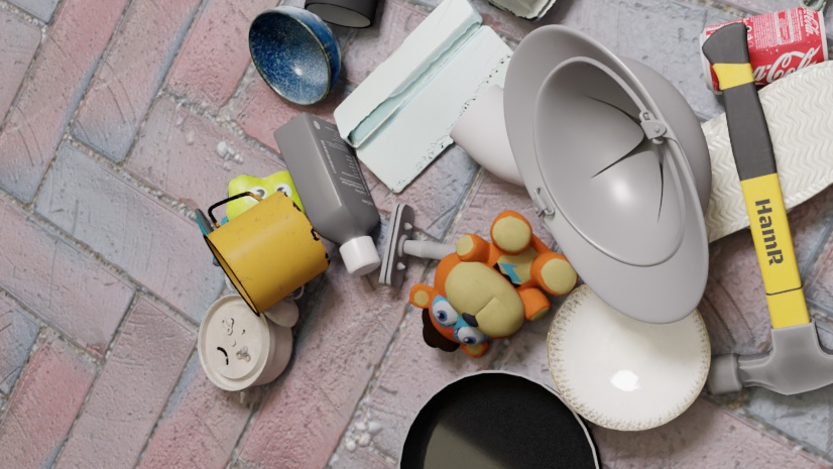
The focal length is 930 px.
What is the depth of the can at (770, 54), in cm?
84.2
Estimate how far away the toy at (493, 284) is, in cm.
89.7
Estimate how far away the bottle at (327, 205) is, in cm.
98.8
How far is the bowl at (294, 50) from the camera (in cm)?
103.4
